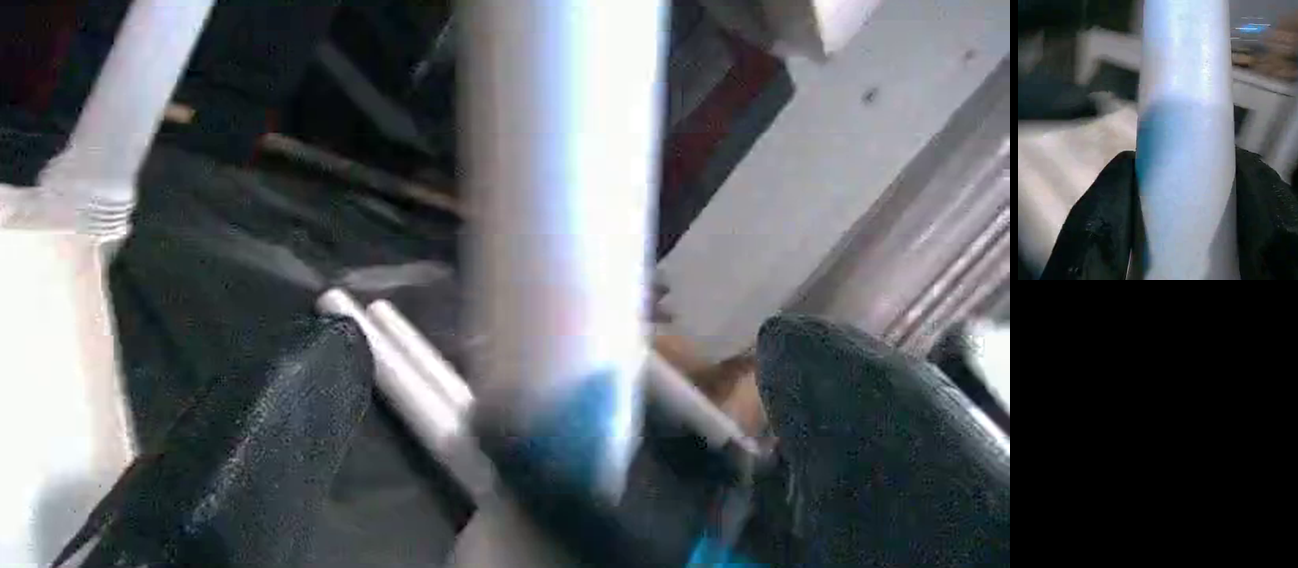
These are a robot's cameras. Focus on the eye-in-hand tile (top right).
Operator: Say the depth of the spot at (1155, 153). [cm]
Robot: 8.7 centimetres
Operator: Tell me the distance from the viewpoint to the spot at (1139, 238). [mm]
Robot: 82 millimetres
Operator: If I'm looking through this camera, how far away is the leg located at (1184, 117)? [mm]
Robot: 87 millimetres
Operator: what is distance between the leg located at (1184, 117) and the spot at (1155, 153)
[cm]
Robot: 1.7 centimetres
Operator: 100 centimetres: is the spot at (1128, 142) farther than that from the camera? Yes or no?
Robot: No
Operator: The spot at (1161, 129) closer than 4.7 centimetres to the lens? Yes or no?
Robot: No
